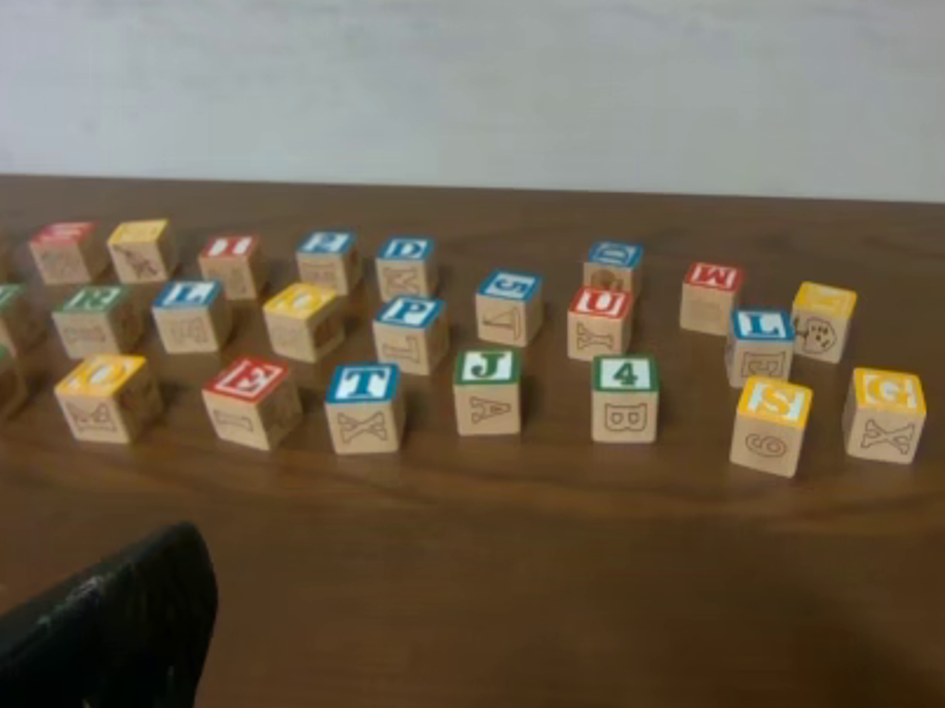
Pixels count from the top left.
> Which side should I shove the yellow block at (772, 402) from, left or right, so it slides out of the frame across the more distant side edge?
Right
> Would the small wooden cube at (887, 406) have to move leftward in the picture to reach its centre?
Yes
> Swiping the small wooden cube at (887, 406) toward the gripper: left or right, from the camera's view?
Left
